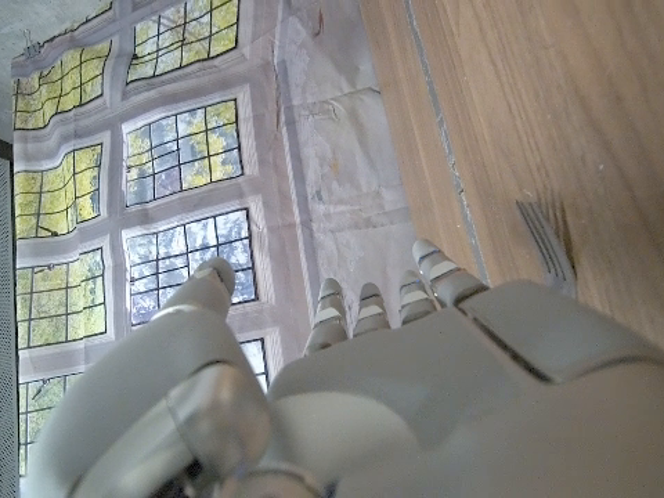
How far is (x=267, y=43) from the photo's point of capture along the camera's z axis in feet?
2.150

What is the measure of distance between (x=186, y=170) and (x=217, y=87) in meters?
0.180

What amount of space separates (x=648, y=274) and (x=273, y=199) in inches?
20.93

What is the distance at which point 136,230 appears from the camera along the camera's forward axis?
2.040 feet

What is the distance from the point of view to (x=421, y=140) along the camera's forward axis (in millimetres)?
387

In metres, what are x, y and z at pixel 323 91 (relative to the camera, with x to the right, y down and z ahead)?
(-0.019, -0.288, 0.622)

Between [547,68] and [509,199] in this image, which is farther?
[509,199]

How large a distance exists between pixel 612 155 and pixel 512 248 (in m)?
0.099

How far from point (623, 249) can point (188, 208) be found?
2.081ft

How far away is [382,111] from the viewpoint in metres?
0.600

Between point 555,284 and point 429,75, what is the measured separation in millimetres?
225

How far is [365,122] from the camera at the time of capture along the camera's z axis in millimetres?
600

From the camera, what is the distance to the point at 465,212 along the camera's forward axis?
290 mm

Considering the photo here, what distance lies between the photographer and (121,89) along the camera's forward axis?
0.704 meters

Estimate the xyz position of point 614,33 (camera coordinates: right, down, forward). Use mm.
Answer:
(99, -69, 114)

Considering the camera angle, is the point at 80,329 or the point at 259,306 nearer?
the point at 259,306

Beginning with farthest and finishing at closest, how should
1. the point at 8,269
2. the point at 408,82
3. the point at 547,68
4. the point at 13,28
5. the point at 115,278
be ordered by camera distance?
the point at 8,269 > the point at 13,28 > the point at 115,278 > the point at 408,82 > the point at 547,68

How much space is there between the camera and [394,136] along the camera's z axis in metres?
0.541

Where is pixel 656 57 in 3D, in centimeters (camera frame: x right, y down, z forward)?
(10.1, -5.5, 10.2)

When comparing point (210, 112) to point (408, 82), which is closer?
point (408, 82)

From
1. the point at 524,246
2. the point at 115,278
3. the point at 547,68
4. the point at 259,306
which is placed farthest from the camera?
the point at 115,278

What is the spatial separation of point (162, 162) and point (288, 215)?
0.302m

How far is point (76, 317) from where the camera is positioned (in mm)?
650
